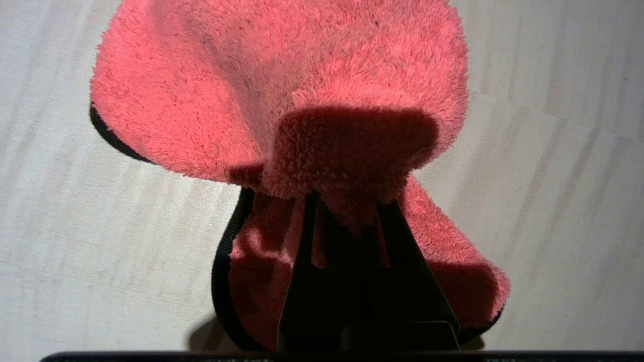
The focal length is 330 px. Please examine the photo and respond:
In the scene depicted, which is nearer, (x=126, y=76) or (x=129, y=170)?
(x=126, y=76)

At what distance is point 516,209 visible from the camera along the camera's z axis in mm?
168

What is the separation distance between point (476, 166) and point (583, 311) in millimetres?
101

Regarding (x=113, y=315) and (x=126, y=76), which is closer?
(x=126, y=76)

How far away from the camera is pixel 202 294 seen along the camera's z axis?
0.517 ft

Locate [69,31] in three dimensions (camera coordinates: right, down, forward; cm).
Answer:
(-11.8, -7.0, 14.8)

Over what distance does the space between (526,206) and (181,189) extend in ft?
0.577

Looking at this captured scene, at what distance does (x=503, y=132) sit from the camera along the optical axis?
6.54 inches

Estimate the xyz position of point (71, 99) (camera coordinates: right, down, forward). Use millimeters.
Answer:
(-118, -39, 149)

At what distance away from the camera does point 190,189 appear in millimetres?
155

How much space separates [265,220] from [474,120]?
117 millimetres

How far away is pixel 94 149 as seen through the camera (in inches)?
5.95

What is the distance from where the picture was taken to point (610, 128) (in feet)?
0.558

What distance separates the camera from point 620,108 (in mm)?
170

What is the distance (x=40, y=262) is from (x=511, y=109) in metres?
0.244

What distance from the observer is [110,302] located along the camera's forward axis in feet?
0.506

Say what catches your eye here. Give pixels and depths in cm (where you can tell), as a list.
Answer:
- cloth (281, 85)
- tabletop (76, 241): 15.2 cm
